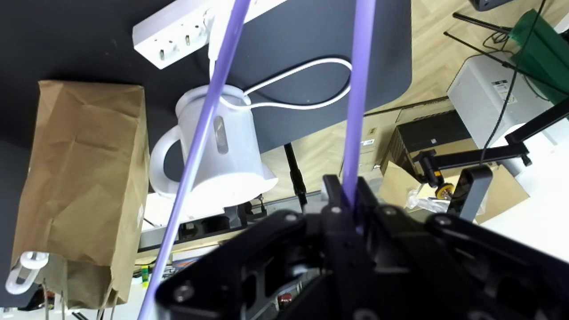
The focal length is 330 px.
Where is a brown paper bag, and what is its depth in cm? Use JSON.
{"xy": [84, 182], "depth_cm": 37.7}
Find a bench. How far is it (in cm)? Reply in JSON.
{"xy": [386, 58], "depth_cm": 60.5}
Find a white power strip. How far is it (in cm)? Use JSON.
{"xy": [171, 38], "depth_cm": 41.8}
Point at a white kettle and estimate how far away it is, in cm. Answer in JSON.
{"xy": [239, 153], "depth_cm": 50.7}
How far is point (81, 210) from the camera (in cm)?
35.7
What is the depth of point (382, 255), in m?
0.12
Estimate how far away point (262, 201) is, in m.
3.08
